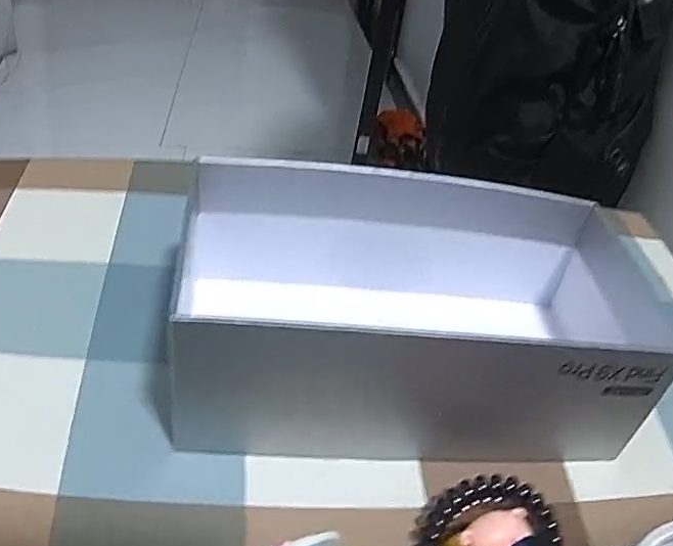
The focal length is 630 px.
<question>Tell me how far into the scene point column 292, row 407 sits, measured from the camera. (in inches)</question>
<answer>About 7.8 in from the camera.</answer>
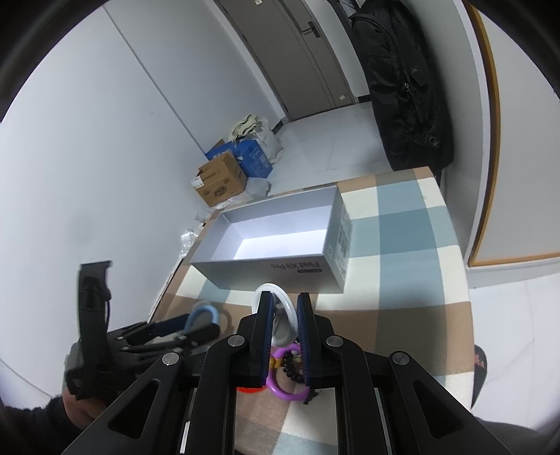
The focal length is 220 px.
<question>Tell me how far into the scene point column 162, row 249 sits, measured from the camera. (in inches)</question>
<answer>About 40.8 in from the camera.</answer>
